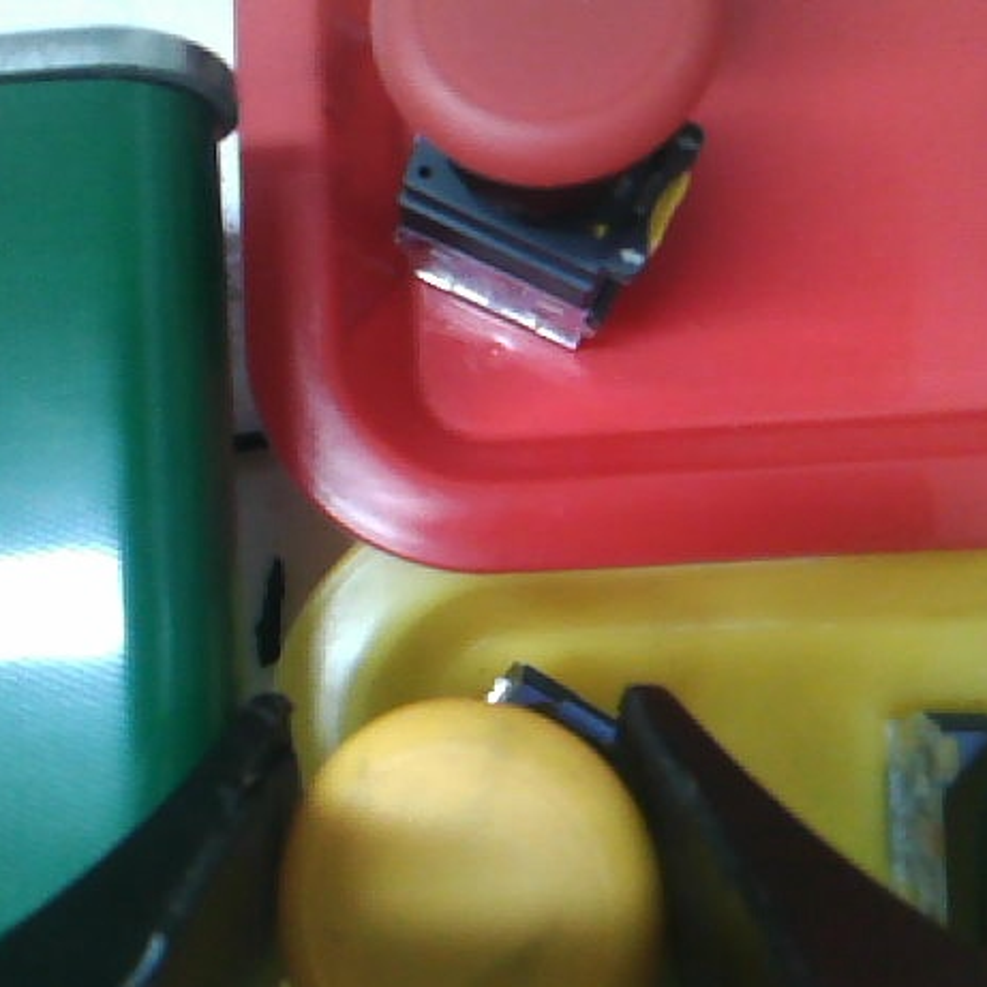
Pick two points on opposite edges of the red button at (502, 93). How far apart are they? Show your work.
Physical size: about 3.4 cm
Edge pixels: (390, 93), (701, 93)
Apparent size = 701 - 390 = 311 px
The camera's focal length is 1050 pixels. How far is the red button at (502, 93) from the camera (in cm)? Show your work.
Depth = focal length * physical size / apparent size = 1050 * 3.4 / 311 = 11.5 cm
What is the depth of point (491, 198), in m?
0.149
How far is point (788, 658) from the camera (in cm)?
18.3
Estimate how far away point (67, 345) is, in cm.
12.4
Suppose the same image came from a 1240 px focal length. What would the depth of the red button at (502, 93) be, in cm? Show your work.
Depth = focal length * physical size / apparent size = 1240 * 3.4 / 311 = 13.6 cm
